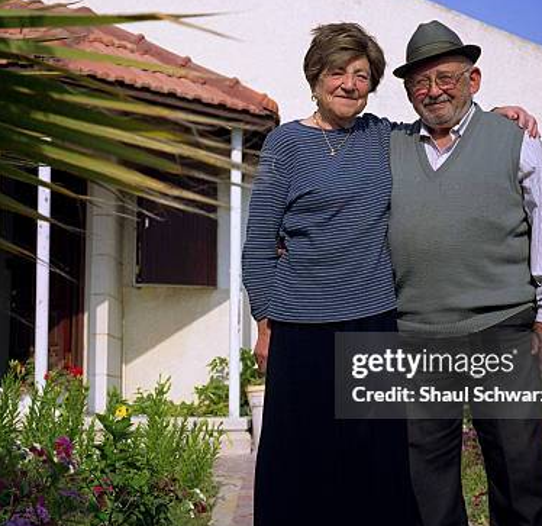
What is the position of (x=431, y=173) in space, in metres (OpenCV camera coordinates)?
(0.55, -0.31, 3.39)

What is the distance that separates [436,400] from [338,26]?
52.4 inches

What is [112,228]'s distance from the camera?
33.2 ft

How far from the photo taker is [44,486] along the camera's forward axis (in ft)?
13.5

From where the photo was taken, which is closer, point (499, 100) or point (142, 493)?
point (142, 493)

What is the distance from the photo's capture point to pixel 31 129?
163cm

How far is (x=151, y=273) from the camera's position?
992 cm

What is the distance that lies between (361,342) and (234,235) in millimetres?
5810

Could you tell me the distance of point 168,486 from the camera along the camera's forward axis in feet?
16.5

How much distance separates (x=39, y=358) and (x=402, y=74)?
5.88m

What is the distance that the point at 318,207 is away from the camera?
134 inches

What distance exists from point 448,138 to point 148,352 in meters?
7.37

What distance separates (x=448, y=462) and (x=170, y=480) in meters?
2.10

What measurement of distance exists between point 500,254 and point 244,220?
7159 millimetres

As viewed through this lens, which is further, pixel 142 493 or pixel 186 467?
pixel 186 467

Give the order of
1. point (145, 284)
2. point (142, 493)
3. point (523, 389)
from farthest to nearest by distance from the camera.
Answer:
point (145, 284) → point (142, 493) → point (523, 389)

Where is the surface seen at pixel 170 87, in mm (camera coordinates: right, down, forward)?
(-900, -1567, 8761)

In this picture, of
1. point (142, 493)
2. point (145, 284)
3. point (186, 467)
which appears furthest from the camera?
point (145, 284)

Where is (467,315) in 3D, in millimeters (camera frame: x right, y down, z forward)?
(650, 172, 3286)

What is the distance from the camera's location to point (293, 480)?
346 cm

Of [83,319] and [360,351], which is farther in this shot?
[83,319]

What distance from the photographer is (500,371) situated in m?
3.28

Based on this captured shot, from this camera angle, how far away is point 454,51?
3.34 metres
